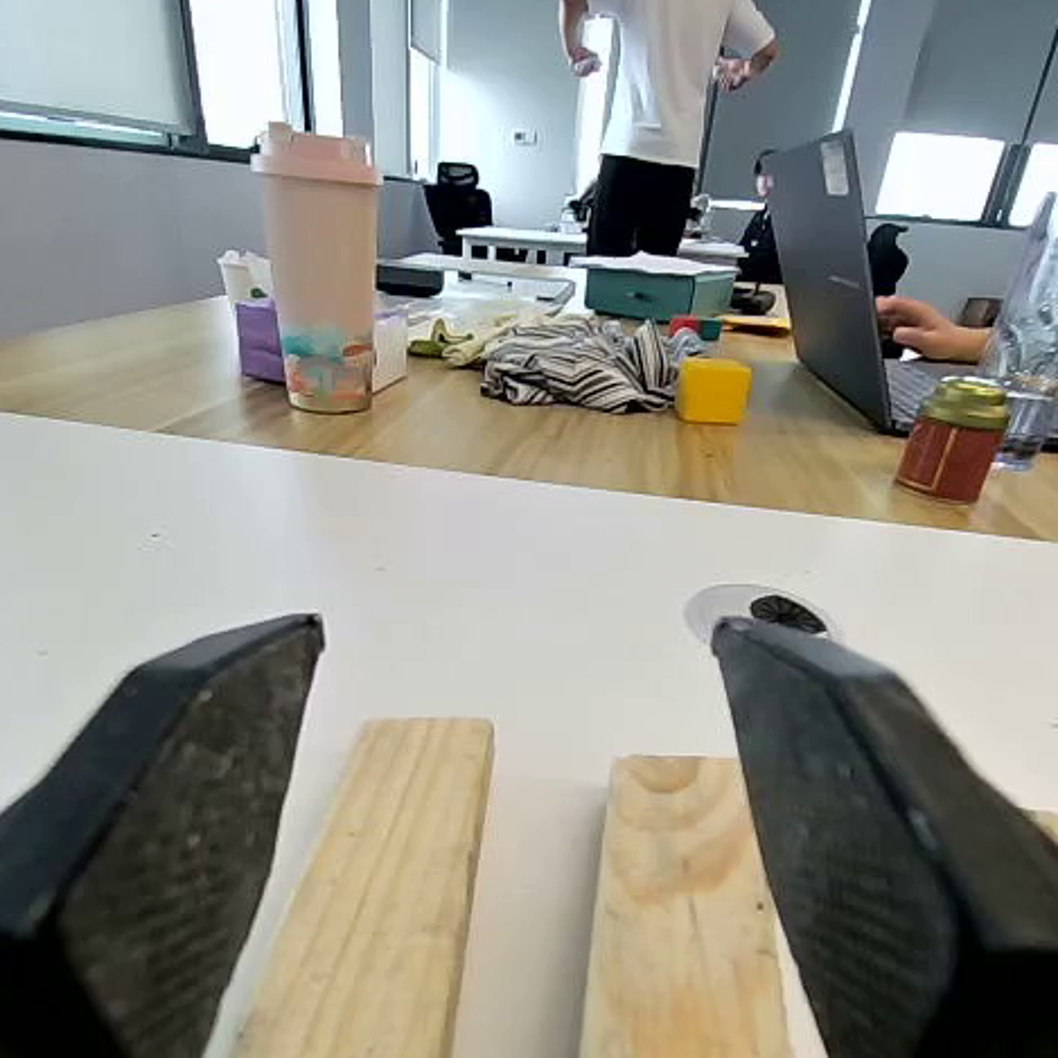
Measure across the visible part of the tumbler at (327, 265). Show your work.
True size ≈ 7.5 cm
Endpoints: (272, 274), (375, 258)
Size in the image = √((375 - 272)² + (274 - 258)²) = 104 px
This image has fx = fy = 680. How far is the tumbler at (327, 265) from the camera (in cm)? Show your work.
Depth = focal length × true size / size in the image = 680 × 7.5 / 104 = 49.0 cm
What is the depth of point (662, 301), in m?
1.004
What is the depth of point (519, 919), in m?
0.164
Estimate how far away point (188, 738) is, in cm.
6.4
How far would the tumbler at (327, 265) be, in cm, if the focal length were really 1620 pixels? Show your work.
Depth = focal length × true size / size in the image = 1620 × 7.5 / 104 = 116.8 cm
